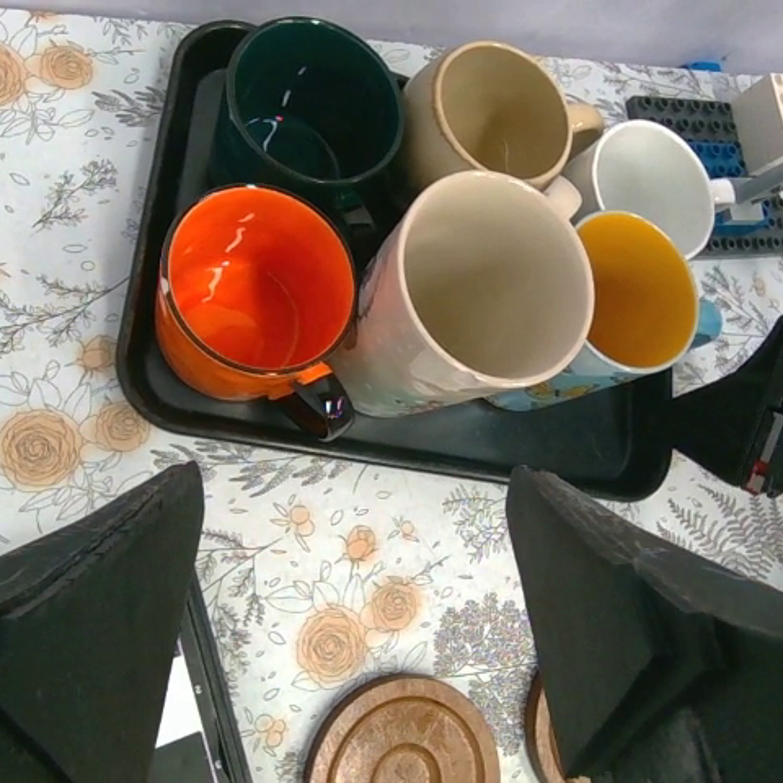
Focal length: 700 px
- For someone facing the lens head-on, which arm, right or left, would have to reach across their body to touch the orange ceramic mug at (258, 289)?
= left
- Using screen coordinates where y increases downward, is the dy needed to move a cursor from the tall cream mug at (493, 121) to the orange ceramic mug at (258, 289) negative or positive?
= positive
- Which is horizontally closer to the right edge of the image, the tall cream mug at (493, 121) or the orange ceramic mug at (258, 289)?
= the tall cream mug
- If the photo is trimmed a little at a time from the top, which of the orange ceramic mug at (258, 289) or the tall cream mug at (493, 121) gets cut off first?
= the tall cream mug
